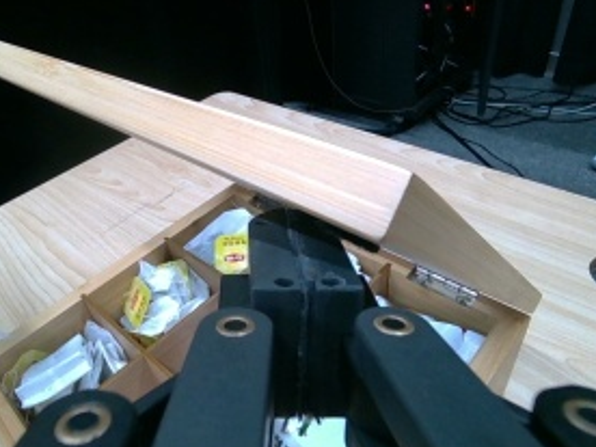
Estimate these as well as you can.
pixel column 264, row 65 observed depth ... 1.464 m
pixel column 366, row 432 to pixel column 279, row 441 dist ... 0.175 m
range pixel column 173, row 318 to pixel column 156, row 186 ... 0.261 m
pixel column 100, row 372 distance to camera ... 0.261 m
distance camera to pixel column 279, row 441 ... 0.233 m
